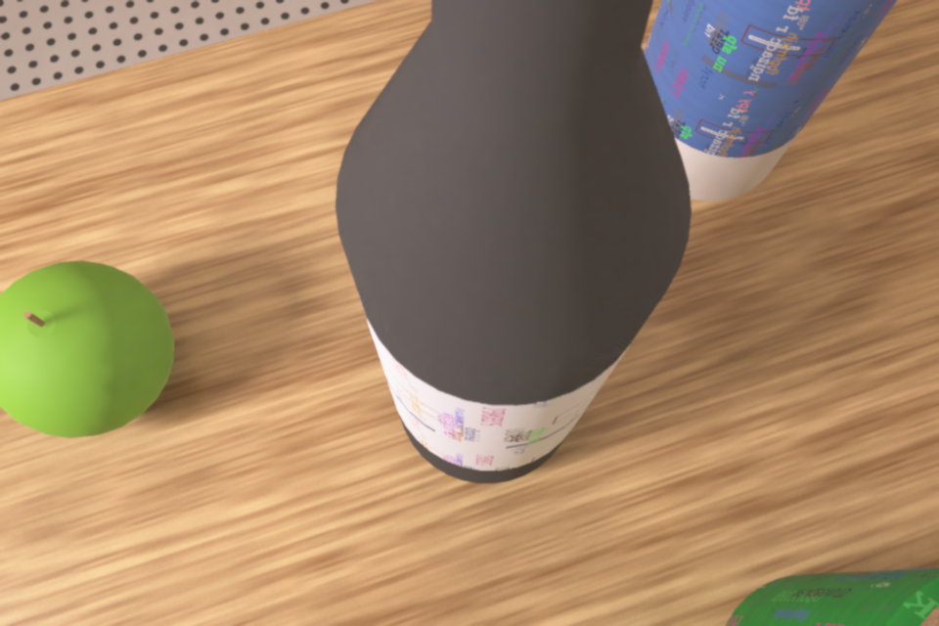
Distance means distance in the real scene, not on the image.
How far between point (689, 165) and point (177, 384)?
24.1cm

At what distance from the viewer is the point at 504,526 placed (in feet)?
1.092

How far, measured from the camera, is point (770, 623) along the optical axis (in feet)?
0.900

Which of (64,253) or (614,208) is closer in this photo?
(614,208)

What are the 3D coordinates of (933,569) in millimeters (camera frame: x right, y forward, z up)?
(126, 222, -70)

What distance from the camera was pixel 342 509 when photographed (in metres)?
0.334

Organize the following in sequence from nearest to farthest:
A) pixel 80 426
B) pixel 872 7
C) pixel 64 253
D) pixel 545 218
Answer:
1. pixel 545 218
2. pixel 872 7
3. pixel 80 426
4. pixel 64 253

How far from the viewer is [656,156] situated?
0.142m

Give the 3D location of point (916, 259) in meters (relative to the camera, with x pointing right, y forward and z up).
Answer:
(0.204, 0.373, 0.024)

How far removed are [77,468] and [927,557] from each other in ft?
1.147

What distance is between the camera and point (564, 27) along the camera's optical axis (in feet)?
0.328

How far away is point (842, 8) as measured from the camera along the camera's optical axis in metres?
0.256

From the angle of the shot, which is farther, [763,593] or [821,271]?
[821,271]

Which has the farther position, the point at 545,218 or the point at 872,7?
the point at 872,7

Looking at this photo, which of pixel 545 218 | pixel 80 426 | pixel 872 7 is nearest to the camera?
pixel 545 218

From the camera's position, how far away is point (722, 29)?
0.281 metres

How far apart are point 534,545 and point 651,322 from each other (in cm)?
11.0

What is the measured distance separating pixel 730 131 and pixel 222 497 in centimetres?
25.3

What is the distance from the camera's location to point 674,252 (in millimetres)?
164

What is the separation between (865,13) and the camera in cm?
26.1

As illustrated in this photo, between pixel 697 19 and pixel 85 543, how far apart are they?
0.309m

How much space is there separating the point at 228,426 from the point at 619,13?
0.934ft

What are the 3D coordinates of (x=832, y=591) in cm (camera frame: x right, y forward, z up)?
(11.2, 25.2, -8.6)
